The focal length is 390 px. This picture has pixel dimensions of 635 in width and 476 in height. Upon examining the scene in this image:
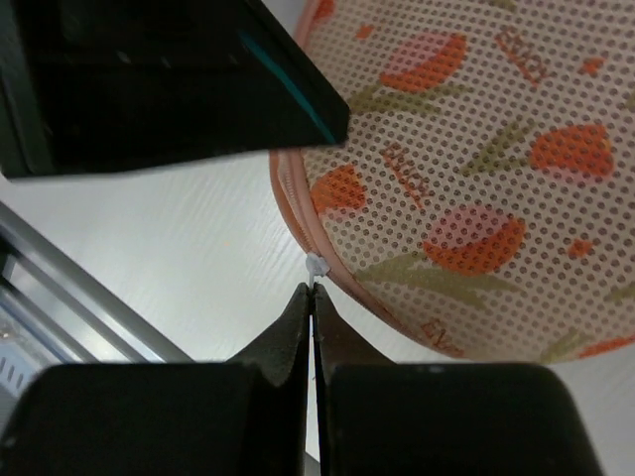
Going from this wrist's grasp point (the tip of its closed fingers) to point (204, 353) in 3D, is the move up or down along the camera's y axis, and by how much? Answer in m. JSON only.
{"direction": "down", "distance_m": 0.053}

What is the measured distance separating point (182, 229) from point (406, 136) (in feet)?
0.53

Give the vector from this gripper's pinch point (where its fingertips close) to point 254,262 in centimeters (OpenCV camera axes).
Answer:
(-3.4, -0.7, 7.7)

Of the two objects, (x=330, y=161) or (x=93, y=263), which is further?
(x=93, y=263)

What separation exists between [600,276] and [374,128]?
82 millimetres

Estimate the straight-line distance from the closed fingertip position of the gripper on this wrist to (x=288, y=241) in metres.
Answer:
0.07

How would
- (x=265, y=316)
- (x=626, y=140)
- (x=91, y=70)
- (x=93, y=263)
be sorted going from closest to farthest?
(x=91, y=70), (x=626, y=140), (x=265, y=316), (x=93, y=263)

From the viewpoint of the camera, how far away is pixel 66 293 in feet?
0.93

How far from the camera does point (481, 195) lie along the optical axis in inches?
4.73

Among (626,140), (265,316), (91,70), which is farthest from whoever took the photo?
(265,316)

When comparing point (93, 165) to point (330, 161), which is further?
point (330, 161)

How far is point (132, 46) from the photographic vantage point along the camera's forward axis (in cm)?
8.4

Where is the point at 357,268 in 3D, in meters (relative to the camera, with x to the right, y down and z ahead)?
(0.014, 0.010, 0.132)

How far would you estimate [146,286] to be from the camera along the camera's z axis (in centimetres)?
25.7

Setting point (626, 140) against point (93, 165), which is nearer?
point (93, 165)

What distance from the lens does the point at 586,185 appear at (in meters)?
0.11

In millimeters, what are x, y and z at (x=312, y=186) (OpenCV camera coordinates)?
(-1, -18, 137)

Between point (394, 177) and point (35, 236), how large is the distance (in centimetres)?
28.4

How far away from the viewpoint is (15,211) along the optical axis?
29.1 cm

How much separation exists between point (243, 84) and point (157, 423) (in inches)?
3.44

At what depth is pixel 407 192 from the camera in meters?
0.13

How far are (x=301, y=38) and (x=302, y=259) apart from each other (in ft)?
0.37

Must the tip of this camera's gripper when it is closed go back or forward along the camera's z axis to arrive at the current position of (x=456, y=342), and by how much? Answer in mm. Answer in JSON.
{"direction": "back", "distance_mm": 25}

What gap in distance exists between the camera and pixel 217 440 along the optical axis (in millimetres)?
30

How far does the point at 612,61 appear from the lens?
0.372 feet

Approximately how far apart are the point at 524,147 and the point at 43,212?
31.0 cm

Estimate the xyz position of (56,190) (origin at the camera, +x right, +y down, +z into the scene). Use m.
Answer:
(-0.185, -0.034, 0.273)
